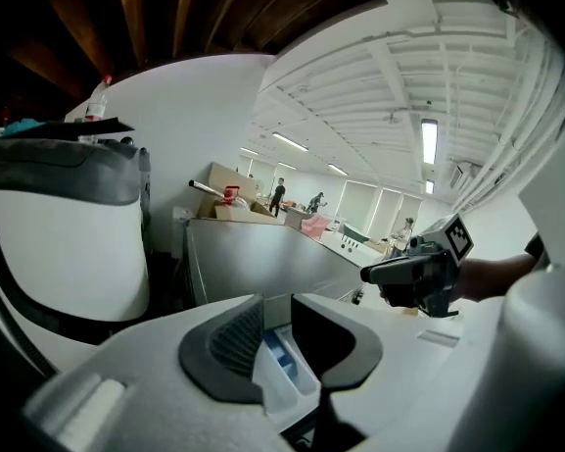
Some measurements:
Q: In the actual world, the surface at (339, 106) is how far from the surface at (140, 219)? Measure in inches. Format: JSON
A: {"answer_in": 114.2}
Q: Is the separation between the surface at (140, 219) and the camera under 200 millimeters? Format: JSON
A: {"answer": false}
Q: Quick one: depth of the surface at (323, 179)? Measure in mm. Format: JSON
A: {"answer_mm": 6098}
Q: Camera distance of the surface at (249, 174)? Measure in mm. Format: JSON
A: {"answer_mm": 6081}
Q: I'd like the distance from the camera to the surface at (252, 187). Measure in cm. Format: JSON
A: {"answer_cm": 164.3}
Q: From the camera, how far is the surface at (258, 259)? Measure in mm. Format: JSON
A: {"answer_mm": 421}
